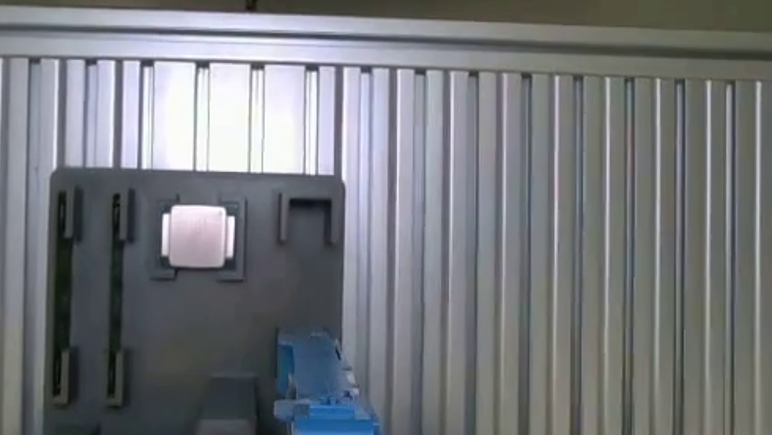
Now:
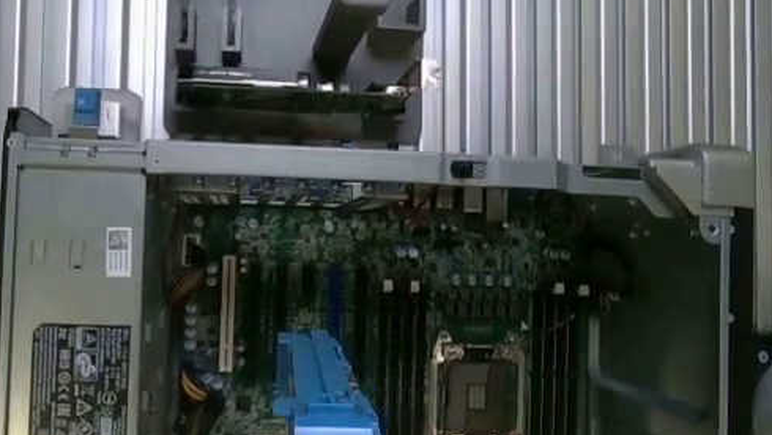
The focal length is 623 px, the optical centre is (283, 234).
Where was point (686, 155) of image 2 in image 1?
out of view
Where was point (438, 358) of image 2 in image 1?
out of view
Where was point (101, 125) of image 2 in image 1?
out of view
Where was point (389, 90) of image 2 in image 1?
out of view
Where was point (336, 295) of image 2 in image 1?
out of view
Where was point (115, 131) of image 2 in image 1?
out of view
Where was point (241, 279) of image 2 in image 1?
out of view
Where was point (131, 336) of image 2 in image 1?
out of view
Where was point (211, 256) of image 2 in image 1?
out of view
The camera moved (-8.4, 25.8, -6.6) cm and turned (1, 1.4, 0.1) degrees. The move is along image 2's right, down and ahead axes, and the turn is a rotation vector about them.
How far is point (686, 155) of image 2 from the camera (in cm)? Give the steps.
In image 1: out of view, so can't triangulate
Depth ≈ 36.1 cm
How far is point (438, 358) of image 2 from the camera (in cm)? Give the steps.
In image 1: out of view, so can't triangulate
Depth ≈ 48.4 cm
